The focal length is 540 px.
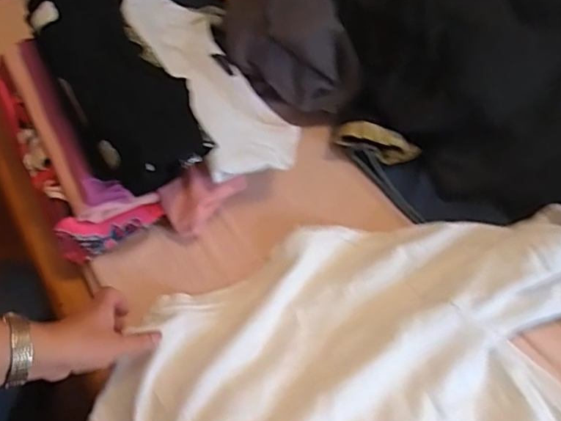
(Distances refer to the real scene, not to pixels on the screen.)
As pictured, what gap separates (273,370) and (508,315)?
0.284 m

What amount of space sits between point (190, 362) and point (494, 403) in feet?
1.102

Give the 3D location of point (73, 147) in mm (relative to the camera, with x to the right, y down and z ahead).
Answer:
(-261, -80, 637)

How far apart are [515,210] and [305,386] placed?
0.385 m

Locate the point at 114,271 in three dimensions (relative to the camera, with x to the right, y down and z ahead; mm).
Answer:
(-221, 81, 680)

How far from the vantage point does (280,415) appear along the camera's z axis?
1.987ft

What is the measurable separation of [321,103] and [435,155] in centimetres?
17.5

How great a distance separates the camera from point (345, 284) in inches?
27.63

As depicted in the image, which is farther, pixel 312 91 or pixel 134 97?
pixel 312 91

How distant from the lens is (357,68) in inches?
31.34

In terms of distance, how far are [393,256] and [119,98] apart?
395mm

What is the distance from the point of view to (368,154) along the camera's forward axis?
82.9 cm

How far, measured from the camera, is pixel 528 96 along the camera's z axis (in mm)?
777

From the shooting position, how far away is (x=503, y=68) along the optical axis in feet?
2.526

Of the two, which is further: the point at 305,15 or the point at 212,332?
the point at 305,15

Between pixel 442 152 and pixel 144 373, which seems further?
pixel 442 152

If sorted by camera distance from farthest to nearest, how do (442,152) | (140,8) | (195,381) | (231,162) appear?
(442,152) → (140,8) → (231,162) → (195,381)

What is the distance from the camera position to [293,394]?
620 millimetres

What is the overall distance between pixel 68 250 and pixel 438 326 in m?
0.453

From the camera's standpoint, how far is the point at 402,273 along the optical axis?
720 millimetres

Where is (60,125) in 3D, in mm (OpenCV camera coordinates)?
(-289, -113, 659)

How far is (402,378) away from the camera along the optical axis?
0.651 m

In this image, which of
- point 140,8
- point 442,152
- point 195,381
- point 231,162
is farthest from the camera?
point 442,152
